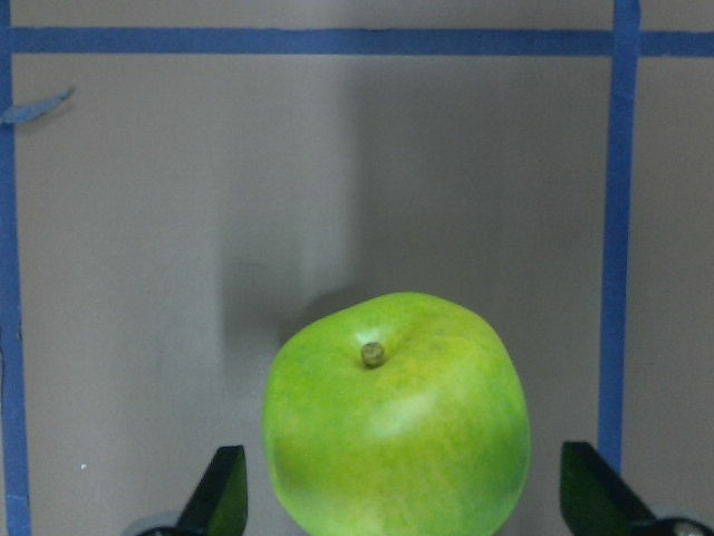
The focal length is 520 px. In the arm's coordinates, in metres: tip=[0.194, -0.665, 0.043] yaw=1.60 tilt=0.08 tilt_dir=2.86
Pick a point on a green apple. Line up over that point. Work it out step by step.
Green apple: pixel (397, 430)
Where the gripper would land: (400, 455)
Gap right in the image: about -0.003 m
Gap up in the image: about 0.016 m
Image right, in the arm's axes = (cos(yaw), sin(yaw)) = (cos(1.60), sin(1.60)) = (-0.029, 1.000)
Image up, in the arm's axes = (-sin(yaw), cos(yaw)) = (-1.000, -0.029)
Move = gap right * image right + gap up * image up = -0.003 * (-0.029, 1.000) + 0.016 * (-1.000, -0.029) = (-0.016, -0.003) m
New position = tip + move = (0.194, -0.665) + (-0.016, -0.003) = (0.178, -0.668) m
Distance to move = sqrt((-0.016)^2 + (-0.003)^2) = 0.016 m
Already lined up (within 0.02 m)? 0.016 < 0.02, so yes
